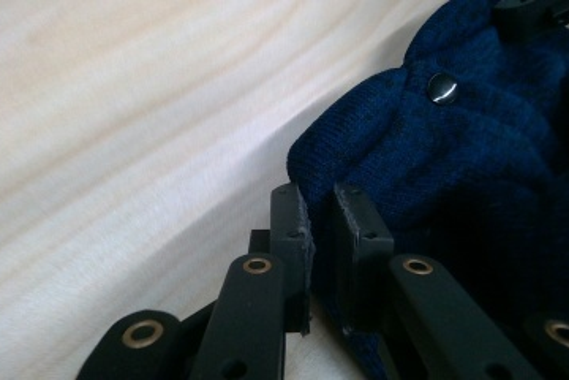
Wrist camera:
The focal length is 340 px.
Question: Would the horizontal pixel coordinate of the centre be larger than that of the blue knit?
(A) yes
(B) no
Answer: B

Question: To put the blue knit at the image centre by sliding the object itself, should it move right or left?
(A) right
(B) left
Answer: B

